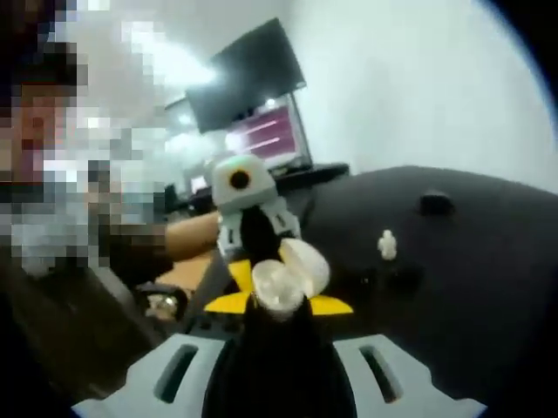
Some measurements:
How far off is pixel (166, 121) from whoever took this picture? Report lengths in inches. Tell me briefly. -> Measured from the camera, pixel (166, 121) is 89 inches away.
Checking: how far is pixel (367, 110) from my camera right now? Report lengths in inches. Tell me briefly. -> The camera is separated from pixel (367, 110) by 31 inches.
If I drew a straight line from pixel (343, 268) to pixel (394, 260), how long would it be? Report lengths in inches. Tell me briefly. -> Going straight from pixel (343, 268) to pixel (394, 260) covers 2 inches.
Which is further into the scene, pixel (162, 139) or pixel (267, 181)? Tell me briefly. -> Of pixel (162, 139) and pixel (267, 181), the one sitting further away is pixel (162, 139).
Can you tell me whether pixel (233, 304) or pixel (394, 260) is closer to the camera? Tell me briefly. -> Of pixel (233, 304) and pixel (394, 260), the lower depth value goes to pixel (233, 304).
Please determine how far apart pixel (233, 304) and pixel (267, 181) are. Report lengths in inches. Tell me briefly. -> The actual distance between pixel (233, 304) and pixel (267, 181) is close to 6 inches.
